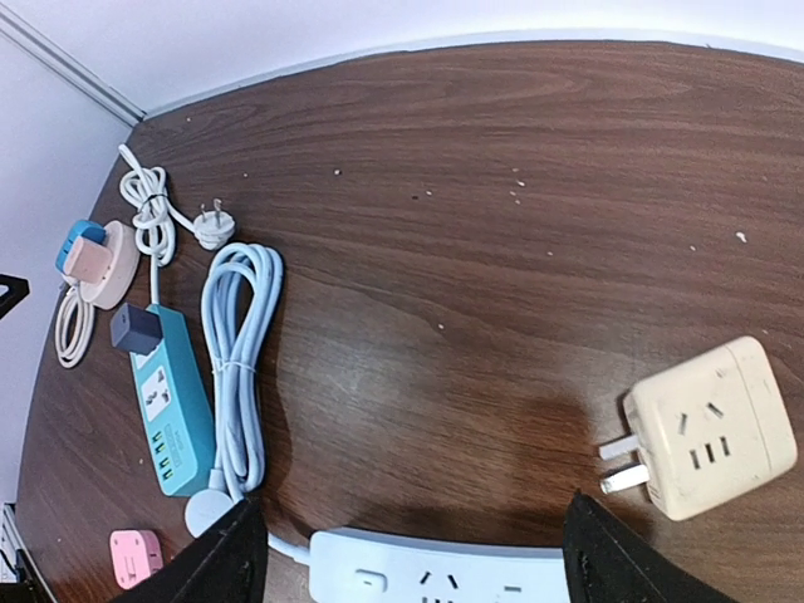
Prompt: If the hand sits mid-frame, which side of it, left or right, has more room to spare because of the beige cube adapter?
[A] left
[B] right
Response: [A]

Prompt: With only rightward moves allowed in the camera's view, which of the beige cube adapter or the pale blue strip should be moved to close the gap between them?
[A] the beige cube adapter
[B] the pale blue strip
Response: [B]

